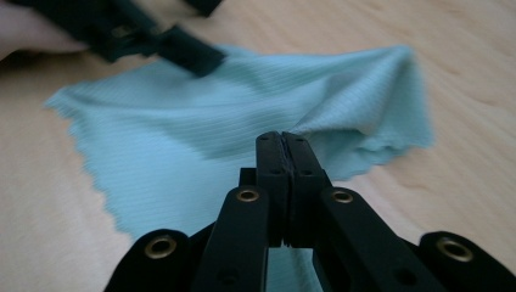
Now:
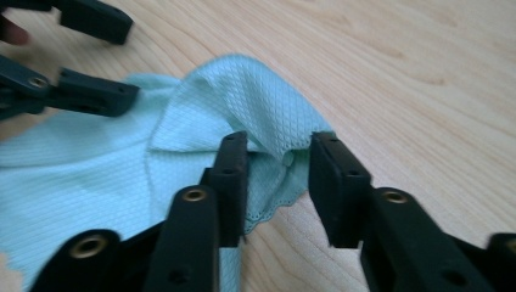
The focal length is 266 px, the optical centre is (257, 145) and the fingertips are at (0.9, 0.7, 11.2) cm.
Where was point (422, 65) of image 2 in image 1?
[477, 85]
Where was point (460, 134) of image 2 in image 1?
[504, 151]
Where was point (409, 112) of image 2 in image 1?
[459, 123]
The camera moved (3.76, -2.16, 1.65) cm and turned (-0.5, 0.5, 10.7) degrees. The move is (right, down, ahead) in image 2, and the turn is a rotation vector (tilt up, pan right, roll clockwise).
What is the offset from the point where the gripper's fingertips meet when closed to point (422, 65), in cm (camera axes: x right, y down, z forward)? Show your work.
Match in image 1: (477, 85)
Lens distortion: small
With the camera's turn undone = (477, 85) rotated by (0.5, -0.5, -10.7) degrees = (459, 44)
Parallax in x = 459 - 422 = 37 px
Pixels from centre = 459 - 257 = 202 px
Depth = (focal length × move right - pixels from centre × move ahead) / parallax = (266 × 3.76 - 202 × 1.65) / 37 = (1000.16 - 333.3) / 37 = 666.86 / 37 = 18.0 cm
Right of the camera ≈ 11.3 cm
Down from the camera ≈ -5.5 cm
Offset = (right, down, depth) - fingertips = (11.3, -5.5, 18.0) - (0.9, 0.7, 11.2) = (10.4, -6.2, 6.8) cm
Would the fingertips close on that exact spot? no
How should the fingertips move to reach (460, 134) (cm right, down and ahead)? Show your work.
Match in image 1: (504, 151)
Lens distortion: small
With the camera's turn undone = (504, 151) rotated by (0.5, -0.5, -10.7) degrees = (497, 103)
Parallax in x = 497 - 460 = 37 px
Pixels from centre = 497 - 257 = 240 px
Depth = (focal length × move right - pixels from centre × move ahead) / parallax = (266 × 3.76 - 240 × 1.65) / 37 = (1000.16 - 396) / 37 = 604.16 / 37 = 16.3 cm
Right of the camera ≈ 12.6 cm
Down from the camera ≈ -0.7 cm
Offset = (right, down, depth) - fingertips = (12.6, -0.7, 16.3) - (0.9, 0.7, 11.2) = (11.7, -1.4, 5.1) cm
Would the fingertips close on that exact spot? no
